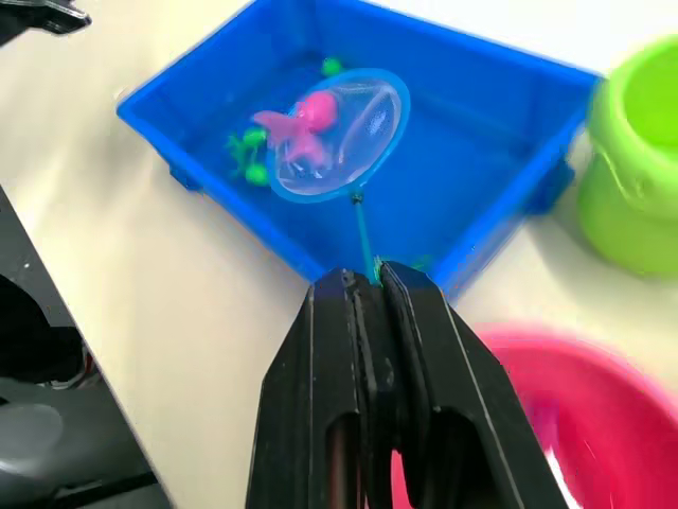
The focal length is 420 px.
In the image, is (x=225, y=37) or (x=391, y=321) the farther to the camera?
(x=225, y=37)

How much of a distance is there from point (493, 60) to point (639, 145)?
0.109 metres

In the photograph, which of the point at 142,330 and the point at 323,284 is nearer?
the point at 323,284

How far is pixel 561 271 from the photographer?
0.249 meters

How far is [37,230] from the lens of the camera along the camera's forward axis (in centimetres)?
39.0

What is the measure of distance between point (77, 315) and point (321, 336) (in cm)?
34.0

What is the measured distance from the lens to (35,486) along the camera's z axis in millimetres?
354

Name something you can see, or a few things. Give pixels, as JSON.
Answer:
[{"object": "net", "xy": [336, 133]}, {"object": "pink fish", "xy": [304, 119]}]

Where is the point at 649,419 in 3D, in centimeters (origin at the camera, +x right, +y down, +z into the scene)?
(12.0, 6.5, 16.0)

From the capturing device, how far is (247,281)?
30.1cm

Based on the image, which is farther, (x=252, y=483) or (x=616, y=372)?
(x=616, y=372)

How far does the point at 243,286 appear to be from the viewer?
30.1 centimetres

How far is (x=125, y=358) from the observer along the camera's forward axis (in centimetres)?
30.1

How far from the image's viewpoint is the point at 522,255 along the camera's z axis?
25.8cm

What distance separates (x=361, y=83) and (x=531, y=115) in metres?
0.121

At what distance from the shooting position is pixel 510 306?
0.247 meters

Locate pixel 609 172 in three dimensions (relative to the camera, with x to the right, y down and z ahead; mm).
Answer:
(126, -37, 193)

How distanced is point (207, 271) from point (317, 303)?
264 mm
